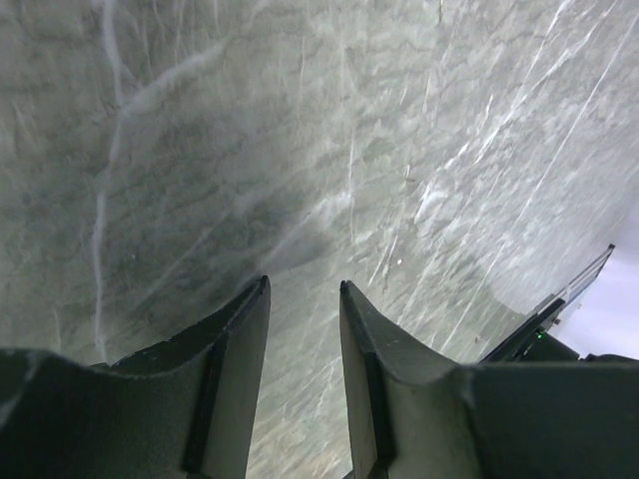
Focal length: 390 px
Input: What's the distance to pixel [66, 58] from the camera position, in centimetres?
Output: Its depth is about 7.9 centimetres.
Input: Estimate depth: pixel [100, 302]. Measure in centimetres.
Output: 11.2 centimetres, roughly.
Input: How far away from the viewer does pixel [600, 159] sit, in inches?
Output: Roughly 14.1 inches.
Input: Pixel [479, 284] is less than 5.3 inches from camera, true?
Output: No
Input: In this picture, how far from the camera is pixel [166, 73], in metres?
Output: It's about 0.092 metres away.
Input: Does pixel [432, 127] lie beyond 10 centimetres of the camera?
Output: Yes
